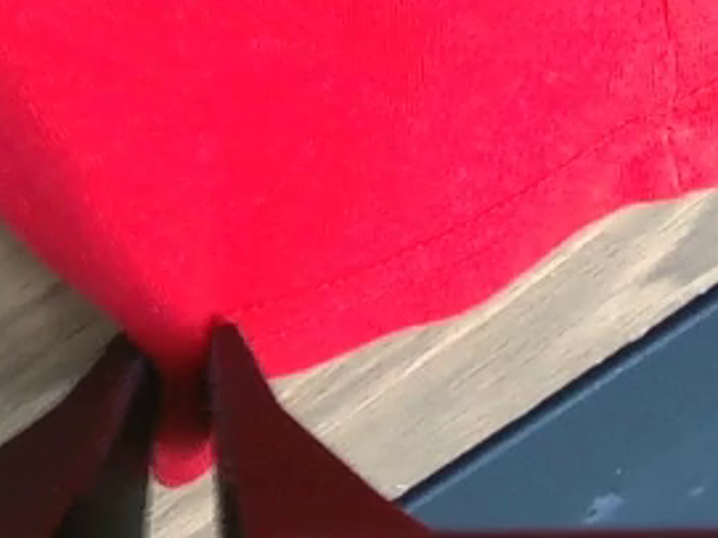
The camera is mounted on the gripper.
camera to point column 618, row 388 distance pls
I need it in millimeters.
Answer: 224 mm
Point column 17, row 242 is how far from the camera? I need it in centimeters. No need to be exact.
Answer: 13 cm
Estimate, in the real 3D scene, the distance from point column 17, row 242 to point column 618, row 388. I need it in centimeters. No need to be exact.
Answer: 14 cm
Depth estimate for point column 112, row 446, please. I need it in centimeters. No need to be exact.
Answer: 10 cm
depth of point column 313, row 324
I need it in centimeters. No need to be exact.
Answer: 16 cm
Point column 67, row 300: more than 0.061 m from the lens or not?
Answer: yes
